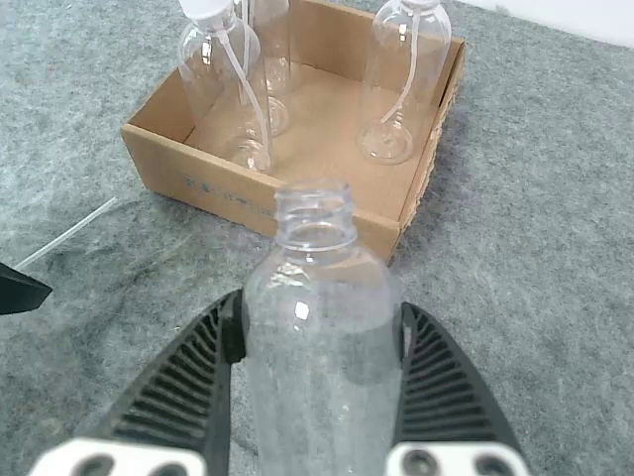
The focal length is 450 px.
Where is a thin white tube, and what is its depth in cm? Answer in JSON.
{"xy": [397, 106], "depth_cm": 26.6}
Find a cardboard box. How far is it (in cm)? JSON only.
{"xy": [174, 166], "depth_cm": 23.6}
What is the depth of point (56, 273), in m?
0.246
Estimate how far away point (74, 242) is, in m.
0.256
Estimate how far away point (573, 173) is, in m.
0.300
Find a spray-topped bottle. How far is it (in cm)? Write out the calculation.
Location: (223, 76)
Edges: (186, 89), (265, 80)
Apparent size = √((265 − 186)² + (89 − 80)²) = 80 px
Physical size ≈ 4.3 cm
Distance from the camera = focal length × physical size ÷ apparent size = 450 × 4.3 ÷ 80 = 24.2 cm
